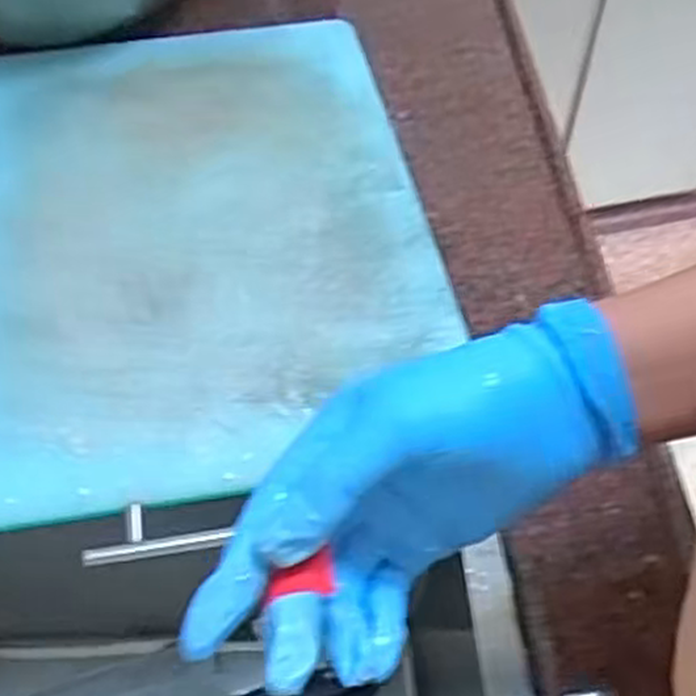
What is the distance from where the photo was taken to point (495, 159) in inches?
27.35

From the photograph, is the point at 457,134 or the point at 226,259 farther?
the point at 457,134

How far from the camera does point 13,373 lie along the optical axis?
1.736 ft

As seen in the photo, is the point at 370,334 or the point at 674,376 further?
the point at 370,334

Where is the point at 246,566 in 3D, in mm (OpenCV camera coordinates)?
(-35, 76, 317)

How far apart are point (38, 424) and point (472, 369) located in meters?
0.288

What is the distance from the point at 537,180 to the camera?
0.675 meters

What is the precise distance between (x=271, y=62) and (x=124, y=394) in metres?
0.336

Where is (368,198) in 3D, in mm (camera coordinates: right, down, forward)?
(14, -104, 641)

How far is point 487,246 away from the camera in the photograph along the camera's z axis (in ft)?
2.075

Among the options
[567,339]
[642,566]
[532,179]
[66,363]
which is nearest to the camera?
[567,339]

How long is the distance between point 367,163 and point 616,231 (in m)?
1.234

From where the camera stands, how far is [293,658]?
300 millimetres

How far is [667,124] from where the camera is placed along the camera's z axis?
1.661 meters

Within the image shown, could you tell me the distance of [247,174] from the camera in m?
0.651

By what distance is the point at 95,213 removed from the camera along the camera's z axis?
1.997 feet

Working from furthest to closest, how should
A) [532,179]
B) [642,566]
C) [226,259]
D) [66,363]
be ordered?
[532,179]
[226,259]
[66,363]
[642,566]

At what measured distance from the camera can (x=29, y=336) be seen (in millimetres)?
549

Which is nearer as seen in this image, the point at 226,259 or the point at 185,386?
the point at 185,386

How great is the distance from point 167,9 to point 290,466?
0.594 metres

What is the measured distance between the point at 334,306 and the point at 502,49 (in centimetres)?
33.8

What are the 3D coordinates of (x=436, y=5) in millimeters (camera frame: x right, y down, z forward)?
(79, -308, 827)

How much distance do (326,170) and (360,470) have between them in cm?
38.0
